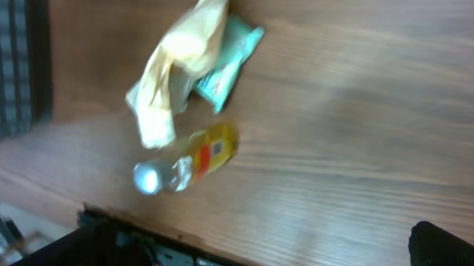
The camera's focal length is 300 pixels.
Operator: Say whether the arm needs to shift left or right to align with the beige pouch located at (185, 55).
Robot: left
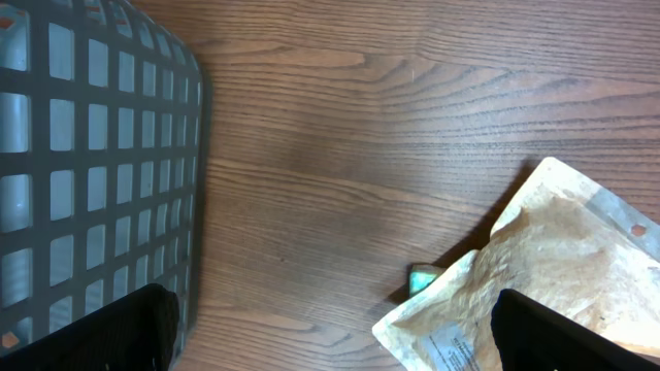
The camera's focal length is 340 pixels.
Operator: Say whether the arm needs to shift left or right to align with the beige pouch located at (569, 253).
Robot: right
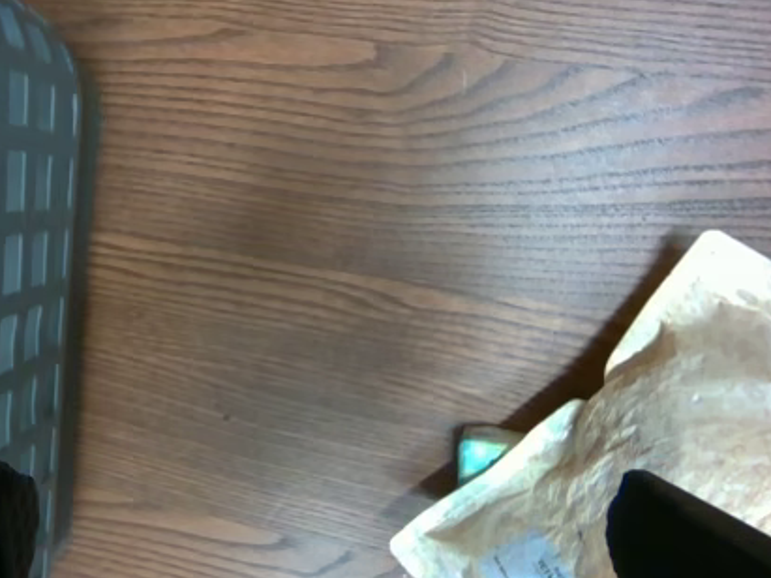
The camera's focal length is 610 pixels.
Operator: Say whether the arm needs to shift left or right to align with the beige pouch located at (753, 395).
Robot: right
